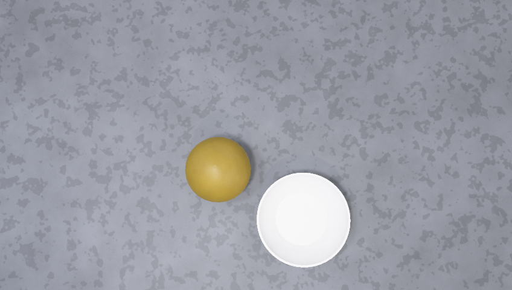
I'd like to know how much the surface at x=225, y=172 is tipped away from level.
approx. 21°

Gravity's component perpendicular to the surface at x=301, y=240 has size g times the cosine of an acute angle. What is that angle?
approx. 0°

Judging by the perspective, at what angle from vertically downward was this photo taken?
approx. 8°

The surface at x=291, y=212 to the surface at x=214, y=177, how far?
approx. 10.2 cm

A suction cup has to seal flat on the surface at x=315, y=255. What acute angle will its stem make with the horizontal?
approx. 39°

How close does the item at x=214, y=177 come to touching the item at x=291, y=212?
approx. 2.0 cm

